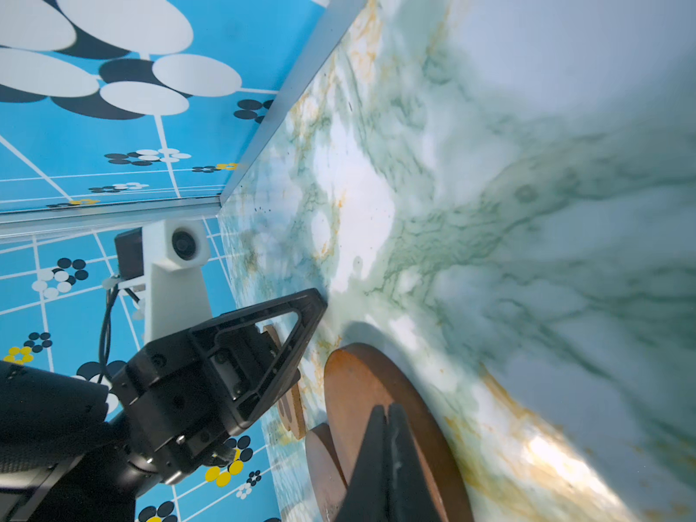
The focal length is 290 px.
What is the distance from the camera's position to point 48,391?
201mm

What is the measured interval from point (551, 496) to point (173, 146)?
0.415m

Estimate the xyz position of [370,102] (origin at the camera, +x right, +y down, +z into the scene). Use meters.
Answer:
(0.009, -0.057, 0.109)

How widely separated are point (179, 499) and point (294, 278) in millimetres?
692

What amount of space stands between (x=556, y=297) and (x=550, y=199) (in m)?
0.021

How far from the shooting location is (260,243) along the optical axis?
12.67 inches

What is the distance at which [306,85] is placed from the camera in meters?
0.162

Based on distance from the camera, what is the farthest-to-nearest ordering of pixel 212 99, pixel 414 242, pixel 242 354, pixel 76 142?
pixel 76 142
pixel 212 99
pixel 242 354
pixel 414 242

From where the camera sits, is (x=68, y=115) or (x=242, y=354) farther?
(x=68, y=115)

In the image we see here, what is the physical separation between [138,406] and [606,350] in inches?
8.18

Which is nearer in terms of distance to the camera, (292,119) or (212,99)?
(292,119)

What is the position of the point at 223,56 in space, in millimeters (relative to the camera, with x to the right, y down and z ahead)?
(-81, -128, 202)

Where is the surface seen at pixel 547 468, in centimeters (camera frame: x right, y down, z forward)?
(5.4, 5.2, 7.3)

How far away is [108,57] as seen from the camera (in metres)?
0.199

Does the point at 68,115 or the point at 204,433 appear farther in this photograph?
the point at 68,115

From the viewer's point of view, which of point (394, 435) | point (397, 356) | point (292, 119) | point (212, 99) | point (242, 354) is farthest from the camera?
point (212, 99)

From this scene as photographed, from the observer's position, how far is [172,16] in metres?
0.168

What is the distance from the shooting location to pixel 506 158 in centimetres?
6.7

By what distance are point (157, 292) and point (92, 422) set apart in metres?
0.084

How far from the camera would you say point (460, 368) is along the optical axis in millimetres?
95

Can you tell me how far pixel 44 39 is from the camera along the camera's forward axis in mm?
181

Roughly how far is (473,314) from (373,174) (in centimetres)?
6.4

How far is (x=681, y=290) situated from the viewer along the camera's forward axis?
0.044 m
